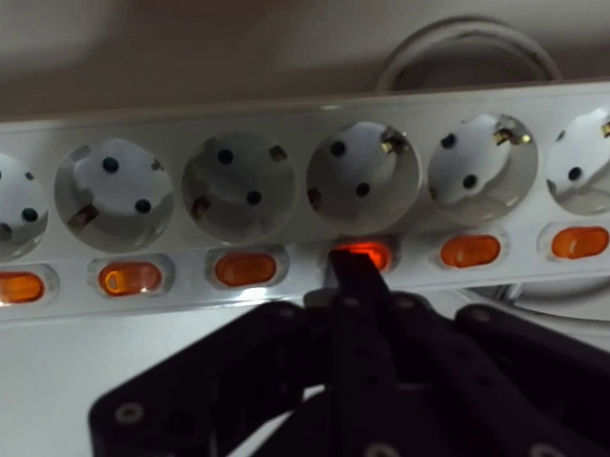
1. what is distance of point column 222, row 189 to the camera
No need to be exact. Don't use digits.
one hundred seventy-four millimetres
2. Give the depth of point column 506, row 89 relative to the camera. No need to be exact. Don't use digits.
one hundred sixty-five millimetres
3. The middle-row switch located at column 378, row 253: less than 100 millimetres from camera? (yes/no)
no
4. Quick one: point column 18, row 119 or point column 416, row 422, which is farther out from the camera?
point column 18, row 119
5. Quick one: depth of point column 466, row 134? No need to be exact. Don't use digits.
one hundred seventy-six millimetres
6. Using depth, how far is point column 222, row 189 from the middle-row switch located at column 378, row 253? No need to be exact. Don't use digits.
sixty-three millimetres
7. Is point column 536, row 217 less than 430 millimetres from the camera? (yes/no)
yes
